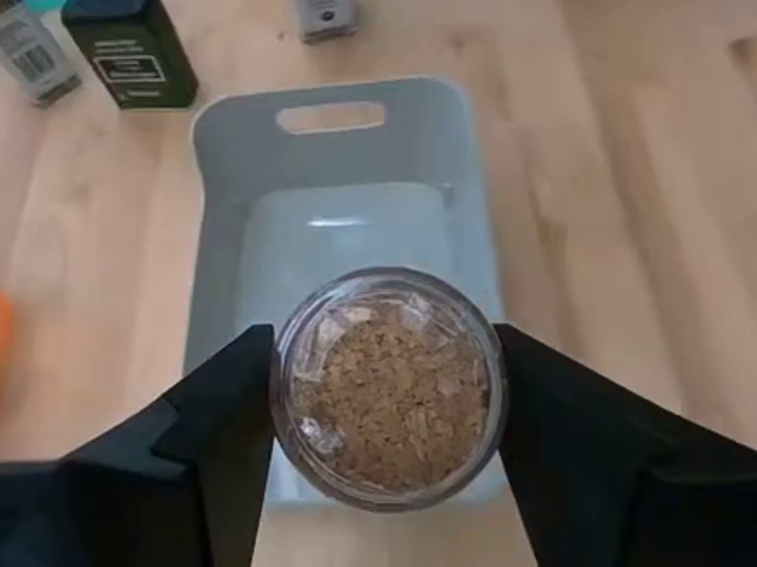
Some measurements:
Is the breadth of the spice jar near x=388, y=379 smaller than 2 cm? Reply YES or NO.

NO

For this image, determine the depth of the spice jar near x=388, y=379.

About 8.2 cm

